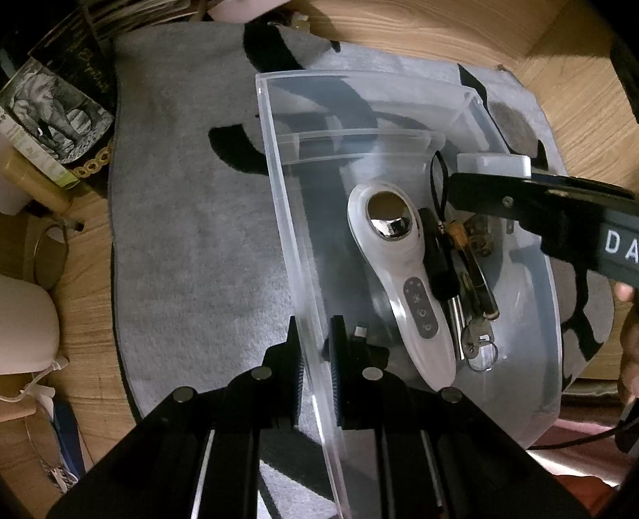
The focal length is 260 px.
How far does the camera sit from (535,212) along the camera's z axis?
0.232ft

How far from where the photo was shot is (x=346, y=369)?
0.273 ft

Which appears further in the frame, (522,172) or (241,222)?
(241,222)

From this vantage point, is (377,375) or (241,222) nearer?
(377,375)

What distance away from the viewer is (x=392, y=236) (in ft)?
0.469

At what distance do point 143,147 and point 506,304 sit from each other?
1.065ft

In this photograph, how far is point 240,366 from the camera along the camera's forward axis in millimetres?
150

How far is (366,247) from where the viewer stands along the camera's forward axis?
0.146 meters

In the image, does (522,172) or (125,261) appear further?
(125,261)

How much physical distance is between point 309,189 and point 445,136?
131mm

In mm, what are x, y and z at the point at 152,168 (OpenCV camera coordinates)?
(-128, -70, 158)

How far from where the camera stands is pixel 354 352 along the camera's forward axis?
93 mm

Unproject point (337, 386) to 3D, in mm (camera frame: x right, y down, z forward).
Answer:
(6, 42, 77)

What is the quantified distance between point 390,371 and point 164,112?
25.5 cm

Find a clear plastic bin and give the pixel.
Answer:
(288, 249)

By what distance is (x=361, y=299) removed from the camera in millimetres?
170

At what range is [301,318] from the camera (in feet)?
0.317

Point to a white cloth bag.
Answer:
[13, 324]

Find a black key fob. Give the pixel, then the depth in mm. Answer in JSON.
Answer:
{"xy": [438, 265], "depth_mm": 150}

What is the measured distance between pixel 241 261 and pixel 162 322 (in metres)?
0.073
